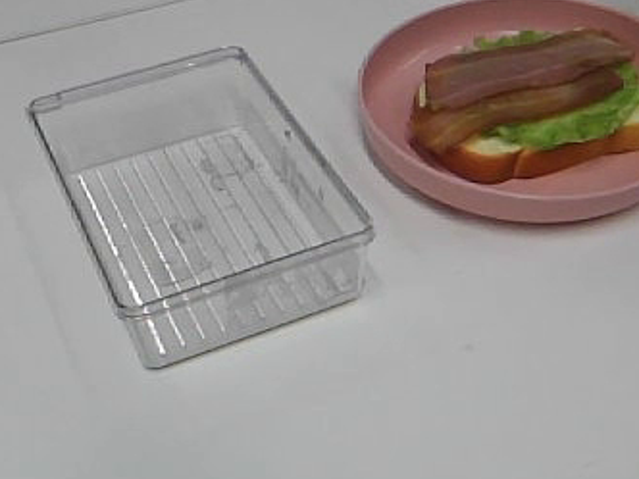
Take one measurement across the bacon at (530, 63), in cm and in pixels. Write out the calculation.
Physical span ≈ 12.1 cm
Opposite edges: (426, 87), (619, 43)
Span in pixels = √((619 − 426)² + (87 − 43)²) = 198 px
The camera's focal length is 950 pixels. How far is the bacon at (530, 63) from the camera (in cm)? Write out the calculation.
Distance = focal length × physical span / span in pixels = 950 × 12.1 / 198 = 58.1 cm
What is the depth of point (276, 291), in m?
0.475
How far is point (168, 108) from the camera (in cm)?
58.2
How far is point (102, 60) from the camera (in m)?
0.662
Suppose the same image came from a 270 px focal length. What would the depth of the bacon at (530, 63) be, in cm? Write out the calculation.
Distance = focal length × physical span / span in pixels = 270 × 12.1 / 198 = 16.5 cm
